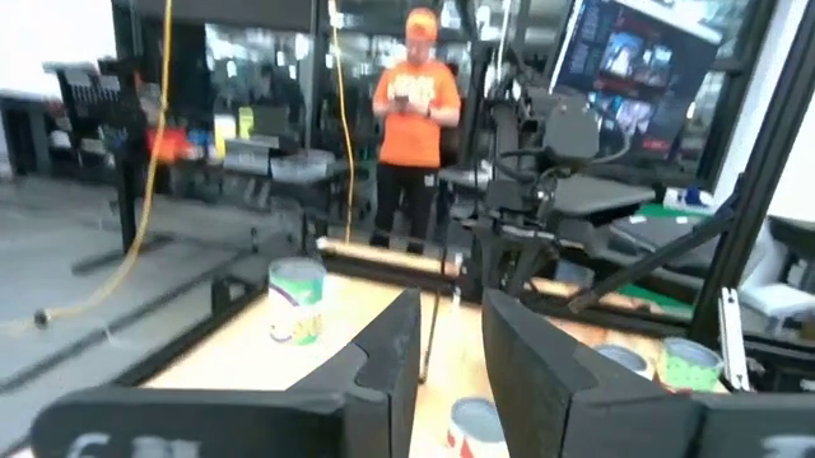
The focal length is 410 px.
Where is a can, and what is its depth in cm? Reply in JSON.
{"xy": [296, 272], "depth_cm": 47.6}
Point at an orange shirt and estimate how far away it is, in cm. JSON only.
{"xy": [423, 82], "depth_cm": 227.8}
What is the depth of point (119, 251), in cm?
275.6
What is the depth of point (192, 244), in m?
2.995
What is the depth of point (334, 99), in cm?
343.7
